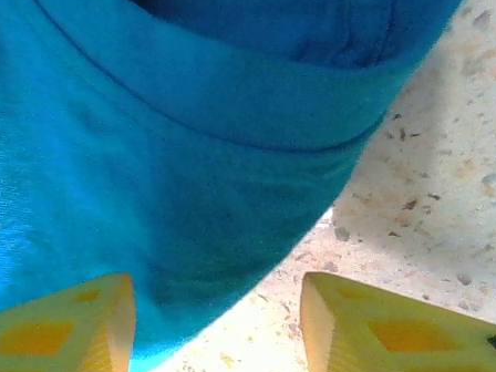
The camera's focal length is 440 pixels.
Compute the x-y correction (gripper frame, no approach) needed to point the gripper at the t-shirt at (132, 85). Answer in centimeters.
1.8 centimeters to the left, 4.1 centimeters up
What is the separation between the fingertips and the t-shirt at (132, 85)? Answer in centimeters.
Roughly 4.8 centimeters
